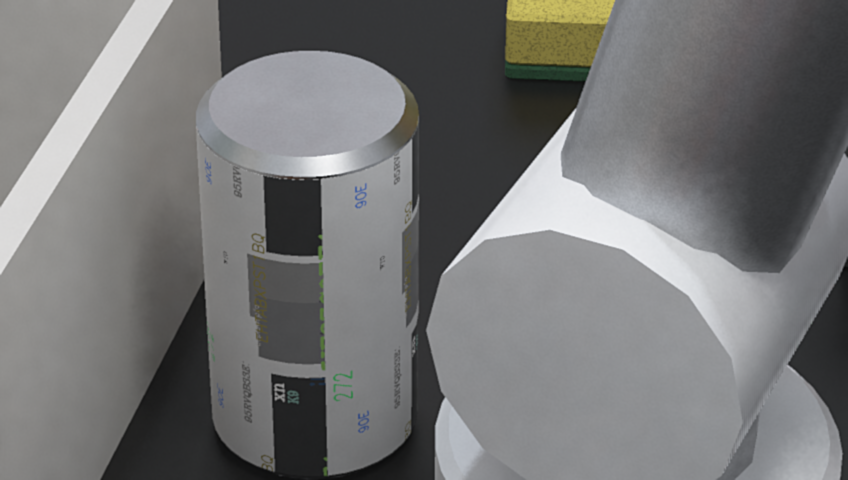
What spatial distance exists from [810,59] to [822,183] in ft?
0.179

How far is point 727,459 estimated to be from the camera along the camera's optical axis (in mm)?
683

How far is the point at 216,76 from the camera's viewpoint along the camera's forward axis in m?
0.858

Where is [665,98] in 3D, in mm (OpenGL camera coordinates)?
(62, 36, -648)

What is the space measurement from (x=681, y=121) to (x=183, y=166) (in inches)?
9.33

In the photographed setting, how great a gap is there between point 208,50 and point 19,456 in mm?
184

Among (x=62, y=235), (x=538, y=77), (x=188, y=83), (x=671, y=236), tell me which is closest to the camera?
(x=671, y=236)

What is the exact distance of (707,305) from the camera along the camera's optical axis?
2.175ft

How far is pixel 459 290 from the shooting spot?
693mm

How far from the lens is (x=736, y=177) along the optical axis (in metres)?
0.655

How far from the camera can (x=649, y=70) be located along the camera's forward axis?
2.127 feet

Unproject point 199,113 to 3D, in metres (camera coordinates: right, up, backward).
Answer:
(-0.066, 0.037, -0.746)

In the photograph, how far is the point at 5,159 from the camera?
893 millimetres

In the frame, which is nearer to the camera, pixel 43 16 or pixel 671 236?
pixel 671 236

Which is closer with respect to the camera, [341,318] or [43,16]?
[341,318]

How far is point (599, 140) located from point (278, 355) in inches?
5.51

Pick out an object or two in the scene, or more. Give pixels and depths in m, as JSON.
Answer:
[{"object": "can", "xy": [311, 261], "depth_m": 0.739}]

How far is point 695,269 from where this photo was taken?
666mm
